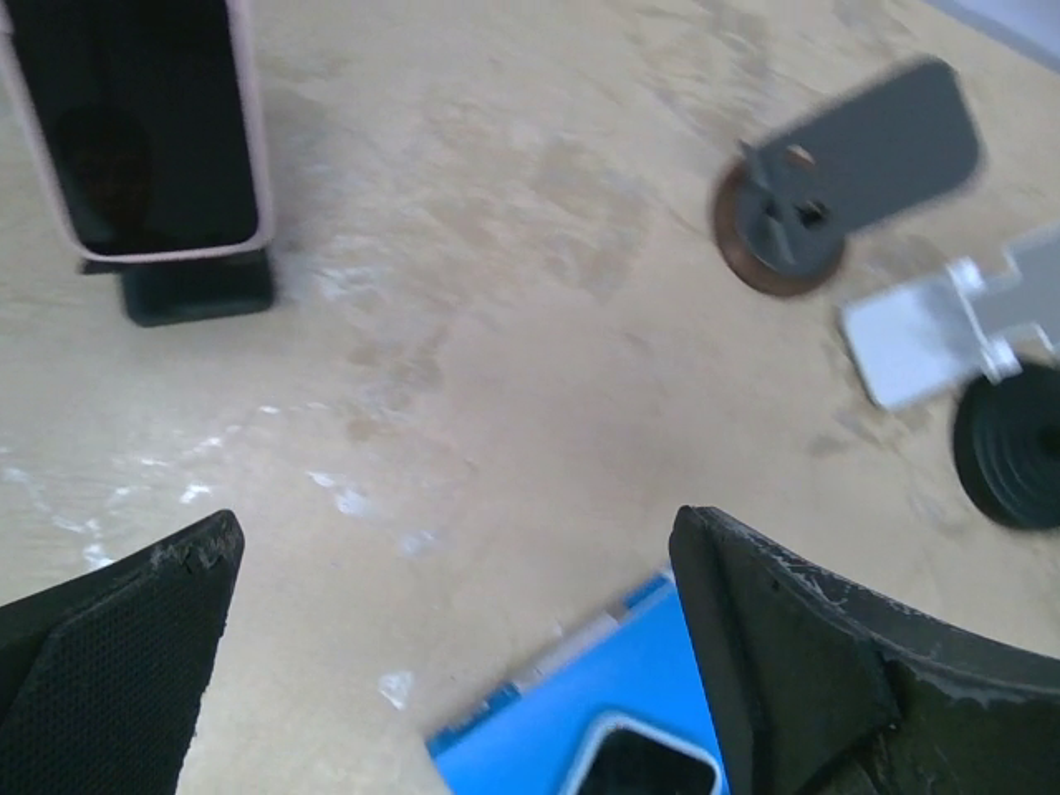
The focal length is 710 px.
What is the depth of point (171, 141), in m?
0.254
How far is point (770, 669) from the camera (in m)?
0.109
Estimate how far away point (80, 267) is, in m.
0.275
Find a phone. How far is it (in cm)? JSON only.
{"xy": [128, 70], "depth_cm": 23.5}
